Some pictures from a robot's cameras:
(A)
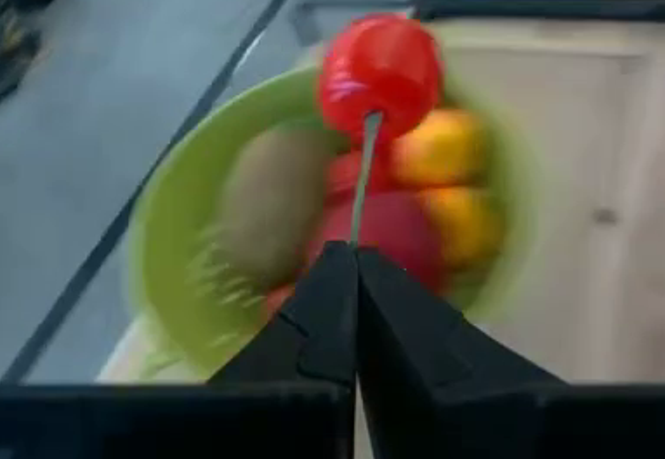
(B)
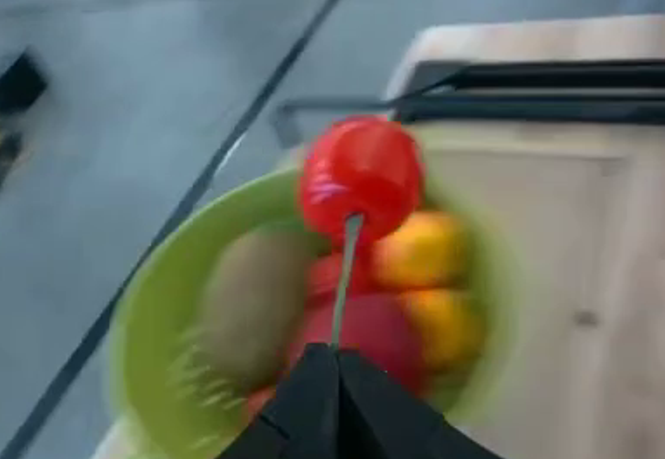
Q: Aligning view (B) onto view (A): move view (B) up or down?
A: Up.
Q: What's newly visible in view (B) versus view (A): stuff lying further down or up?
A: Up.
